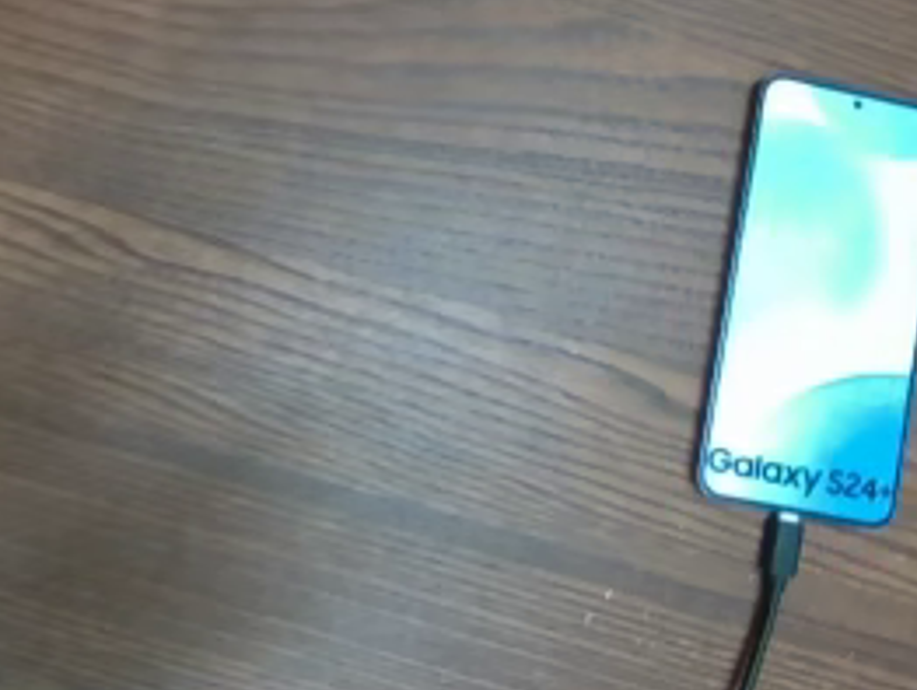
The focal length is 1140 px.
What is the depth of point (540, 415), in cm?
40.9
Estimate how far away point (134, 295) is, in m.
0.398
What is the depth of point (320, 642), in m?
0.398
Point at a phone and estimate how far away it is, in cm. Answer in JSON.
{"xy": [806, 418], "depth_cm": 41.1}
